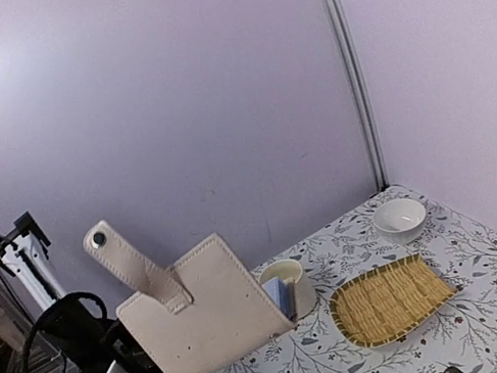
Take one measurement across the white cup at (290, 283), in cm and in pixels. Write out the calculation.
Actual size ≈ 11.9 cm
Opposite edges: (271, 265), (314, 306)
Size in the image = √((314 - 271)² + (306 - 265)²) = 59 px
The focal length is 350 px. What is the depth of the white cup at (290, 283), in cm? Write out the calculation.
Depth = focal length · actual size / size in the image = 350 · 11.9 / 59 = 70.6 cm
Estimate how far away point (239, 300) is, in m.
0.208
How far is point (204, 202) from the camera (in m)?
0.804
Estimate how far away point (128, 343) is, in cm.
29.1
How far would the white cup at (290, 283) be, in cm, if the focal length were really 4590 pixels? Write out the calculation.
Depth = focal length · actual size / size in the image = 4590 · 11.9 / 59 = 925.8 cm
